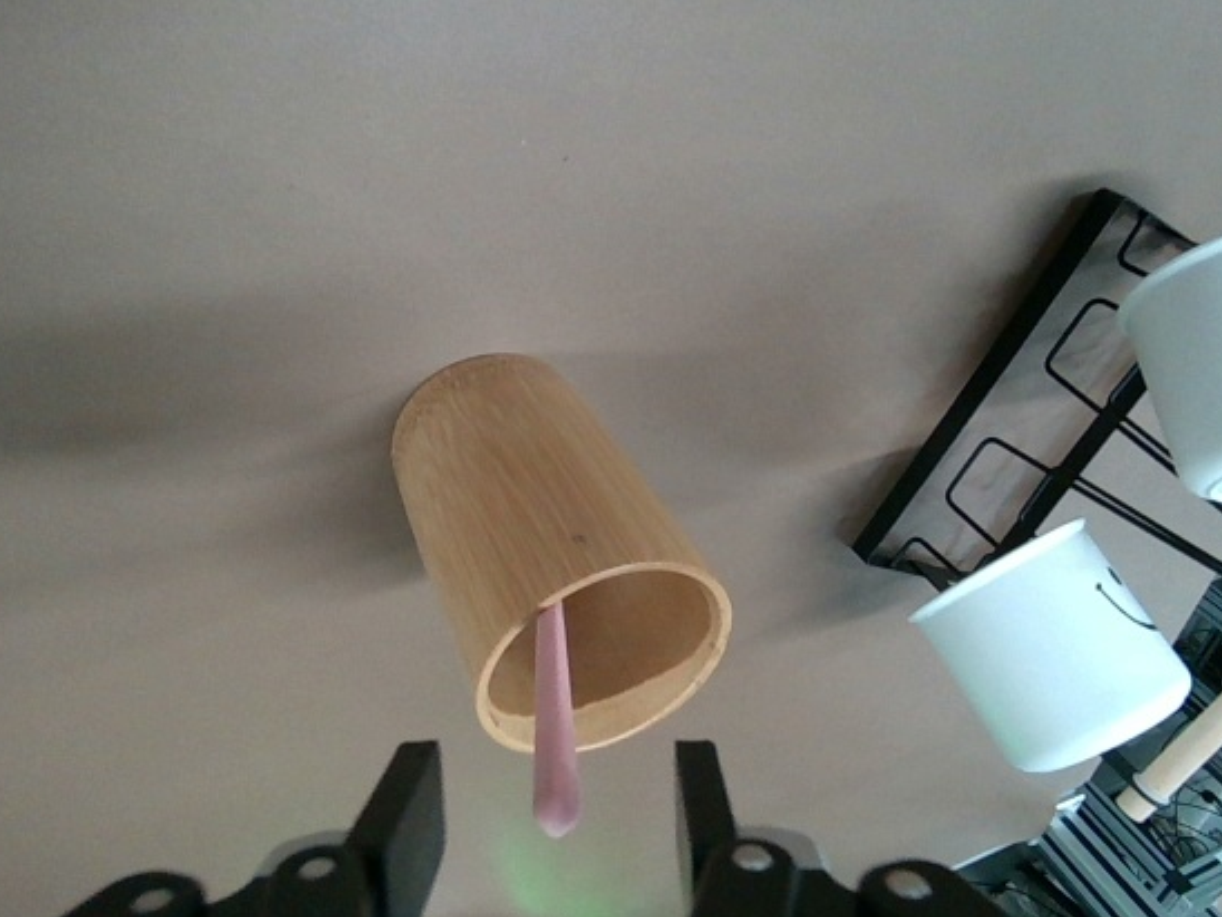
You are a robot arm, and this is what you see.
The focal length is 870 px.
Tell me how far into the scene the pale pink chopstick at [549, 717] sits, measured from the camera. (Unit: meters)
~0.176 m
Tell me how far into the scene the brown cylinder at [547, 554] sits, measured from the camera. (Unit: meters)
~0.239 m
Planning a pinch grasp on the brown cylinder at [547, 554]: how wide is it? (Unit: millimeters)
~74 mm
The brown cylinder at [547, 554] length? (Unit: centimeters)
~14.2 cm
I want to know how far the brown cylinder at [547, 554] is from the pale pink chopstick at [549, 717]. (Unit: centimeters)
~6.9 cm
